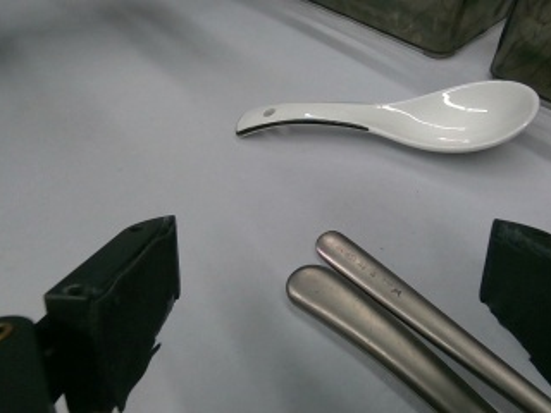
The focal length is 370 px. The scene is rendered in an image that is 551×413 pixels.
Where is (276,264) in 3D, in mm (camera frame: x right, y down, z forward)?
(1, 22, 145)

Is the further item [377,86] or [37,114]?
[37,114]

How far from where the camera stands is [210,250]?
154 mm

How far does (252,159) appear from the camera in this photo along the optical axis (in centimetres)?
18.2

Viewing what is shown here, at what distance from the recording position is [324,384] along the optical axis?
0.116 meters

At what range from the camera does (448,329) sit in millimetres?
116

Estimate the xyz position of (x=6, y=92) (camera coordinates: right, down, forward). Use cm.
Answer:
(-18.0, -7.7, 25.6)

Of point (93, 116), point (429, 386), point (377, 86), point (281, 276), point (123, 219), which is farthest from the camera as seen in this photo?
point (93, 116)

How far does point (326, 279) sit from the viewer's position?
5.23 inches

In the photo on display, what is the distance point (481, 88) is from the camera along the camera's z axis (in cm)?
16.2

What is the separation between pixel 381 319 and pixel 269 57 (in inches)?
6.96

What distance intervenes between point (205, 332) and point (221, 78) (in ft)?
0.512

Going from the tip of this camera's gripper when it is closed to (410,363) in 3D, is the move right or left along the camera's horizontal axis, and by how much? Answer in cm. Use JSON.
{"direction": "right", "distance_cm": 2.7}

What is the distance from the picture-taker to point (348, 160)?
0.171m

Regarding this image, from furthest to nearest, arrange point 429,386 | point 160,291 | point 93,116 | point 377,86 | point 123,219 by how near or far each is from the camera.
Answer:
point 93,116 > point 377,86 > point 123,219 > point 429,386 > point 160,291

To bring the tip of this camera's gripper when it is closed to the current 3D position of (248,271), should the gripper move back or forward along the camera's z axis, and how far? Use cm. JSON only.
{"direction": "forward", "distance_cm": 3.3}

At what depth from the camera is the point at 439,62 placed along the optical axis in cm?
20.5

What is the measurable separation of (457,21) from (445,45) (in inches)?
0.50

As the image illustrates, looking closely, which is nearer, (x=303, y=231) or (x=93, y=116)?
(x=303, y=231)

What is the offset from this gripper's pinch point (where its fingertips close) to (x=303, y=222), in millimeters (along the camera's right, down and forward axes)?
(-2, -2, 43)

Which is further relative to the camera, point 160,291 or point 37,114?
point 37,114

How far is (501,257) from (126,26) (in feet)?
1.007

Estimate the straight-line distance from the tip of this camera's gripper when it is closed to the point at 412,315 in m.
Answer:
0.042

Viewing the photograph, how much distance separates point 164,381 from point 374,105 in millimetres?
142

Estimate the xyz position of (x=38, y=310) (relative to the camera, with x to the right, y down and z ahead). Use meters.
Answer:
(-0.090, 0.040, 0.145)

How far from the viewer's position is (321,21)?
0.252 meters
